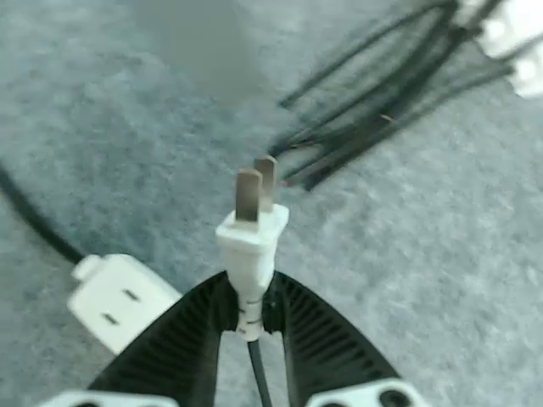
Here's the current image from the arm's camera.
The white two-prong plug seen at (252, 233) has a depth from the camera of 3.5 in.
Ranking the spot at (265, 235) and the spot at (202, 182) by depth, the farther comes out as the spot at (202, 182).
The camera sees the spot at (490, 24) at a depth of 8.0 in.
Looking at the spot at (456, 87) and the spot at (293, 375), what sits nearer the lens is the spot at (293, 375).
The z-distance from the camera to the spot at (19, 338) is 6.3 in.
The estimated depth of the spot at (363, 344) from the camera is 3.5 in.
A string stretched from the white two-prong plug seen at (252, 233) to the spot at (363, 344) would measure 1.5 in.
